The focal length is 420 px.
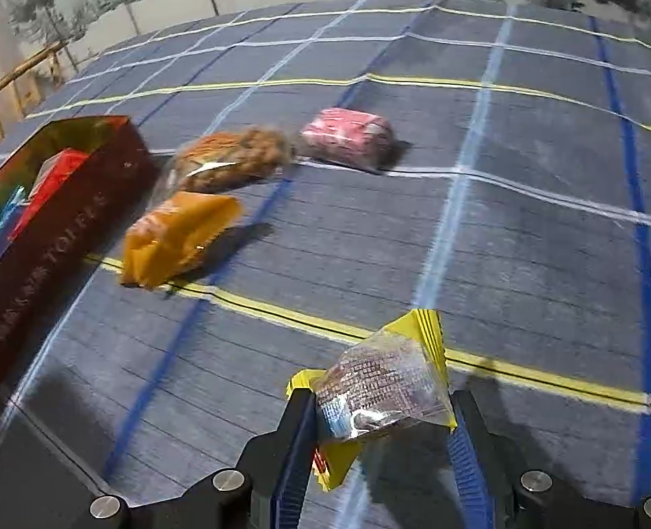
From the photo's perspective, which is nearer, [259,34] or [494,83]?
[494,83]

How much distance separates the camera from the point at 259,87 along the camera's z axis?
0.364 metres

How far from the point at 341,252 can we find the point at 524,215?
0.313ft

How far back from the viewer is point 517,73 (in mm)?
299

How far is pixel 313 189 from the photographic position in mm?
245

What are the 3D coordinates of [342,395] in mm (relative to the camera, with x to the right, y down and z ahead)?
(4, 36, 112)

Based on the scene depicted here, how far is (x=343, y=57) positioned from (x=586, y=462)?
37.9 cm

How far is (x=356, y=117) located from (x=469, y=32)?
0.787 feet

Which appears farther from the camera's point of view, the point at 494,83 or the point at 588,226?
the point at 494,83

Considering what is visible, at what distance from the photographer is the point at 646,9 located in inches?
25.31

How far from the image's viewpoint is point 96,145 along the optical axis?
13.24 inches

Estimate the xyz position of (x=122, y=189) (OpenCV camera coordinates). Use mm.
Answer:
(-149, -55, 278)

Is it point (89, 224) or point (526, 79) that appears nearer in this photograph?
point (89, 224)

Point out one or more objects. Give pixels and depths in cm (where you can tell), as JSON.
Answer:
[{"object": "round counter", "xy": [582, 211], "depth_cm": 19.1}, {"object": "small yellow-edged clear snack packet", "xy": [384, 386]}]

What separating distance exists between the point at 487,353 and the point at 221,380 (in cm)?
11.3

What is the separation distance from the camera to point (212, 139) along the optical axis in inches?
10.58

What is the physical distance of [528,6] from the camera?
1.392 feet

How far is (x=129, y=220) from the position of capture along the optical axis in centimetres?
27.3
